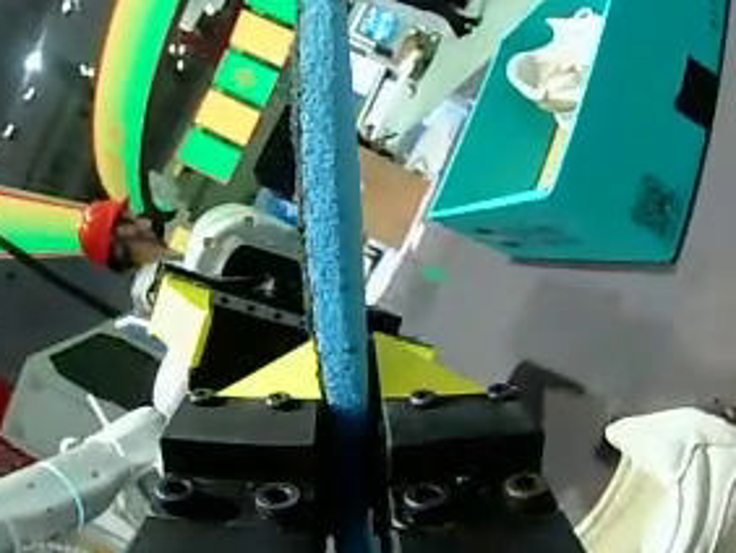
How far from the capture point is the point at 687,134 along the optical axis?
0.418 m

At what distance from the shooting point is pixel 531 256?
2.304 ft

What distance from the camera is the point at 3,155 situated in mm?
6005

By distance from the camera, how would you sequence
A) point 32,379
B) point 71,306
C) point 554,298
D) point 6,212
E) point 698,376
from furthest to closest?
point 71,306 > point 6,212 > point 32,379 > point 554,298 > point 698,376

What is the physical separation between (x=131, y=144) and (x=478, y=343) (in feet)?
24.299

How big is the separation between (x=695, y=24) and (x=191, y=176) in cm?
782.4

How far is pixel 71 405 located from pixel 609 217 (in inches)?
220.96

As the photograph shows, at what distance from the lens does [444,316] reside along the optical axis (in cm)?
96.6

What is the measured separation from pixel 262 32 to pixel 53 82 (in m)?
3.041

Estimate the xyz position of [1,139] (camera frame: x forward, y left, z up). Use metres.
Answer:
(5.835, 4.723, 1.490)

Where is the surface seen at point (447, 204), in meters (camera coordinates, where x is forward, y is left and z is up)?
(0.760, -0.111, 0.098)

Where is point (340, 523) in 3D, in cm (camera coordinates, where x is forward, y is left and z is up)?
(10.1, 0.5, -4.9)

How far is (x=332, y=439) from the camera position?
98mm

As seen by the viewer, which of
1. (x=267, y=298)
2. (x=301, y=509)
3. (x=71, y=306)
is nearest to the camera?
(x=301, y=509)

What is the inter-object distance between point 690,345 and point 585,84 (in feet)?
0.736

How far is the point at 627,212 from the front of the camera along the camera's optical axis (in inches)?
16.16

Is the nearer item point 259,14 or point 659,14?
point 659,14

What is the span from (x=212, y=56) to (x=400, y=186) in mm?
3956

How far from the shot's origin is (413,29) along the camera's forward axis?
280.62 inches

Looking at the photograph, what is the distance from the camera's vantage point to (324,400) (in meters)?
0.099

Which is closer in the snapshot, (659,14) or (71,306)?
(659,14)

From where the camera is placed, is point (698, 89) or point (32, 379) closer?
point (698, 89)

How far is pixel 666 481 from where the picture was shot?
8.82 inches
